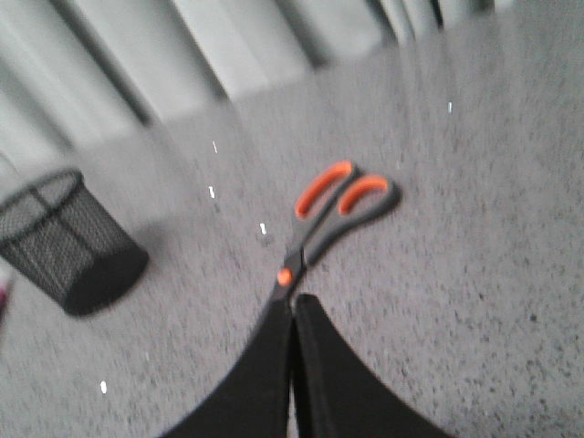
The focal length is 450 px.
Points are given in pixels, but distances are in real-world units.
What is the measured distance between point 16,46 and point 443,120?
2.012 ft

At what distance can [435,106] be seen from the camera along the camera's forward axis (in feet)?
1.319

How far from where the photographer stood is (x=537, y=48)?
40.6cm

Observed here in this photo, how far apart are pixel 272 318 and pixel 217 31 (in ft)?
1.820

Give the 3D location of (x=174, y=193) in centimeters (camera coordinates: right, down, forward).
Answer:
(-12.9, -1.7, 47.7)

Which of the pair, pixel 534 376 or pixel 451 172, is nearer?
pixel 534 376

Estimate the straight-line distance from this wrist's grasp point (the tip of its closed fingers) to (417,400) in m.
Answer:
0.128

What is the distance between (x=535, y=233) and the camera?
25.8cm

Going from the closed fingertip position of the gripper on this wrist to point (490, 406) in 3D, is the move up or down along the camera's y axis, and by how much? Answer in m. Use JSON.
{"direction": "down", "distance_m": 0.056}

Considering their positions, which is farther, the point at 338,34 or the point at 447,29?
the point at 338,34

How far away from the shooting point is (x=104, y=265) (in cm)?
36.4

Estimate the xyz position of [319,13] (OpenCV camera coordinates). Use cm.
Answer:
(3.2, -25.6, 58.6)

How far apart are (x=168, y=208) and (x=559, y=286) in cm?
35.2

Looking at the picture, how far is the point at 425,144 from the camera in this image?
364 mm

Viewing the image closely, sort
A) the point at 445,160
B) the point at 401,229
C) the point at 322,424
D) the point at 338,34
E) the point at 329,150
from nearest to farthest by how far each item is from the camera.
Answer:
1. the point at 322,424
2. the point at 401,229
3. the point at 445,160
4. the point at 329,150
5. the point at 338,34

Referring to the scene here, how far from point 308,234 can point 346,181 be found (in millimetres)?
57

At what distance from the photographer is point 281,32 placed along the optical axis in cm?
58.1

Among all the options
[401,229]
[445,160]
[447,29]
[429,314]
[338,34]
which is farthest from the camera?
[338,34]

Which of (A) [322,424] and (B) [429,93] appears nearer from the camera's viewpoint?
(A) [322,424]

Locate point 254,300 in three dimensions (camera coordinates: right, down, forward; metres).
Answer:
(-0.029, 0.063, 0.309)

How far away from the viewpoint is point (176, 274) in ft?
1.208

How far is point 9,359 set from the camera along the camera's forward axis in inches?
14.59

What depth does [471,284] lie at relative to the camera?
0.819 feet

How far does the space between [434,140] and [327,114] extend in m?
0.145

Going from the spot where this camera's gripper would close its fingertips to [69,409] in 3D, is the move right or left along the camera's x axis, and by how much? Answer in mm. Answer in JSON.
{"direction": "left", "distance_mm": 152}

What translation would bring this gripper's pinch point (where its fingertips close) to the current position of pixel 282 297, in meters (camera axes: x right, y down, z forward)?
(-0.009, 0.027, 0.178)

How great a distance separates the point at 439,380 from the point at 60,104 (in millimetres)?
704
